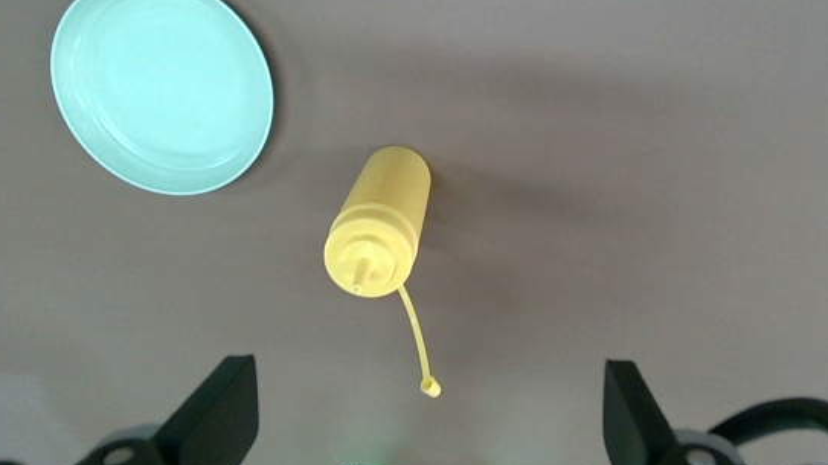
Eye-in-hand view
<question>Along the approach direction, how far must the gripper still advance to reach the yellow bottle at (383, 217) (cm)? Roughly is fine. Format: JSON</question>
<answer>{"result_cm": 24}</answer>
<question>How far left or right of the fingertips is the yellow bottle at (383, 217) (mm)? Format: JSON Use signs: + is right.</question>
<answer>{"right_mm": -49}</answer>
